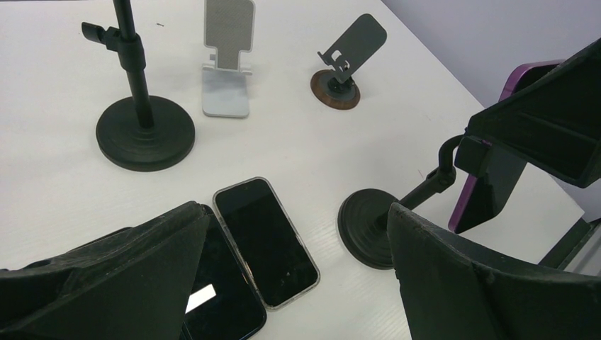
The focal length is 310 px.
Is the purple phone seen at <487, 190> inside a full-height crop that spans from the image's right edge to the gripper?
yes
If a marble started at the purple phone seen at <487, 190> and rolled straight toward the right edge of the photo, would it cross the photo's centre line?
no
